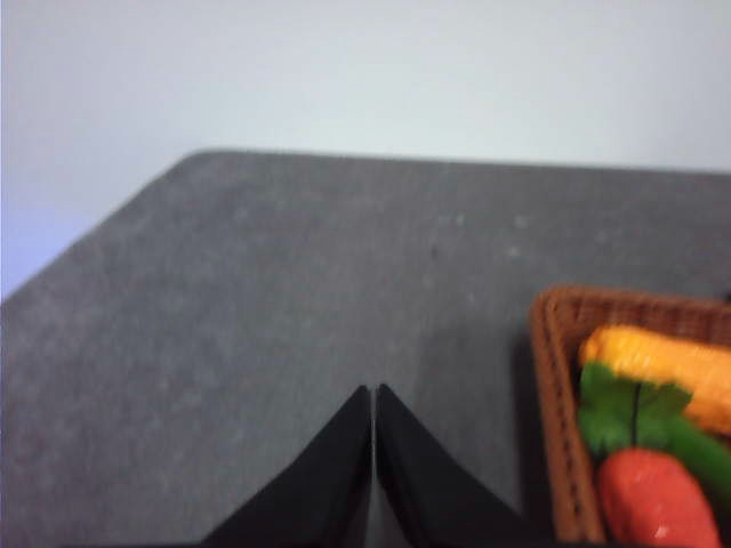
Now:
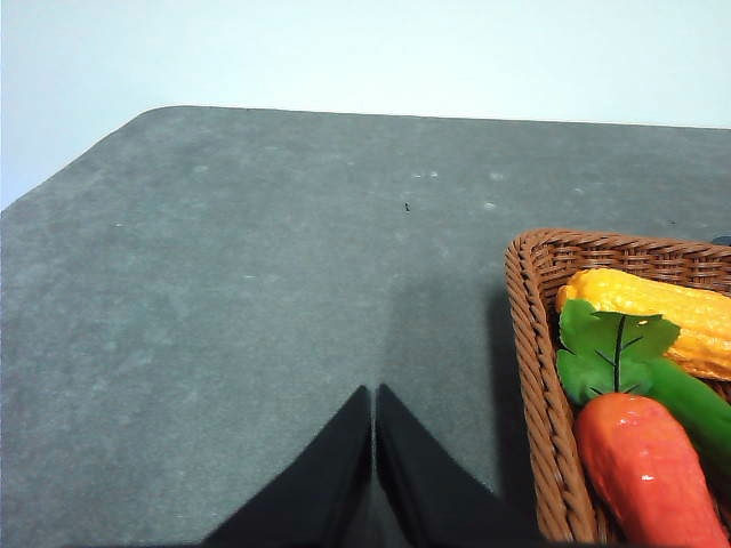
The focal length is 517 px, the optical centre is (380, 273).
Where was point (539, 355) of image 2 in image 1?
[561, 412]
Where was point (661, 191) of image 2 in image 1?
[683, 239]
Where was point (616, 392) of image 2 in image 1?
[634, 447]
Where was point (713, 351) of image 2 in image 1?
[728, 408]
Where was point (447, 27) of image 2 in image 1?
[473, 79]
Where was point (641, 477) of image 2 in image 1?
[656, 532]
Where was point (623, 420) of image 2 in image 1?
[639, 476]
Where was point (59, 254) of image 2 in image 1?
[115, 295]
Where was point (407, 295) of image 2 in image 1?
[435, 341]
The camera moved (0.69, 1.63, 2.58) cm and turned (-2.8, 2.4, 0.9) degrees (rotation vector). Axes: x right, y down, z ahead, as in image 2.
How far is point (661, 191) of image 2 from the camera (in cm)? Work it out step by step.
Same point in image 1: (683, 239)
Lens distortion: small
Without the rotation = (683, 239) rotated by (2.8, -2.4, -0.9) degrees = (655, 210)
Shift in y = 210 - 191 = 19 px
Pixels from centre = 210 - 273 = -63 px
Depth = (focal length × move down - pixels from centre × move ahead) / shift = (517 × 1.63 - (-63) × 2.58) / 19 = (842.71 - (-162.54)) / 19 = 1005.25 / 19 = 52.9 cm
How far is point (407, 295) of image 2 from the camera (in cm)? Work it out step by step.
Same point in image 1: (435, 341)
Lens distortion: small
Without the rotation = (435, 341) rotated by (2.8, -2.4, -0.9) degrees = (414, 315)
Shift in y = 315 - 295 = 20 px
Pixels from centre = 315 - 273 = 42 px
Depth = (focal length × move down - pixels from centre × move ahead) / shift = (517 × 1.63 - 42 × 2.58) / 20 = (842.71 - 108.36) / 20 = 734.35 / 20 = 36.7 cm
